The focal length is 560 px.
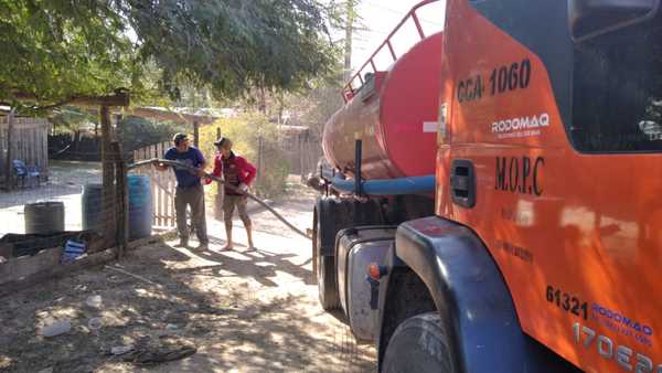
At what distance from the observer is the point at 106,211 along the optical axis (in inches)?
285

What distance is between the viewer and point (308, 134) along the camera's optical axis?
17.9 meters

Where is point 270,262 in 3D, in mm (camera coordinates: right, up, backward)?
(-811, -1019, -7543)

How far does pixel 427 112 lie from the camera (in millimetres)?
3660

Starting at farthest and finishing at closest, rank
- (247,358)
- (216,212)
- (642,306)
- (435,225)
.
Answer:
(216,212) → (247,358) → (435,225) → (642,306)

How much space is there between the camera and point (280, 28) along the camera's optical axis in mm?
5129

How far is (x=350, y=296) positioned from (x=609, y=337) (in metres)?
2.53

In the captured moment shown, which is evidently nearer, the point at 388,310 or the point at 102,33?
the point at 388,310

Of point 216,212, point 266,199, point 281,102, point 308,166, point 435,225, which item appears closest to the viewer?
point 435,225

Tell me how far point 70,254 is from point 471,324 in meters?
5.84

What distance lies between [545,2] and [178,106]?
7.73 metres

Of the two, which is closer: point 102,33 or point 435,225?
point 435,225

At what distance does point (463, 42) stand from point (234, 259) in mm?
5890

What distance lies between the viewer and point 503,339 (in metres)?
1.77

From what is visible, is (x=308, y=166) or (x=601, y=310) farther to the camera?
(x=308, y=166)

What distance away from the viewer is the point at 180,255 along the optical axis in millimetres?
7680

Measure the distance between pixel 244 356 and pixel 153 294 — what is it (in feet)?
6.77

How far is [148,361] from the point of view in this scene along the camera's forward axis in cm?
405

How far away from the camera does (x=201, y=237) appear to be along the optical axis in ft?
26.8

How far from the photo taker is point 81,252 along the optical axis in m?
6.60

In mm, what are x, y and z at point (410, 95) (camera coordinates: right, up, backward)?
(527, 599, -3682)

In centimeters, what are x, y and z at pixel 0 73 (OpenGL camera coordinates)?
(-313, 107, -530)

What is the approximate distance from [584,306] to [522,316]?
0.97 ft
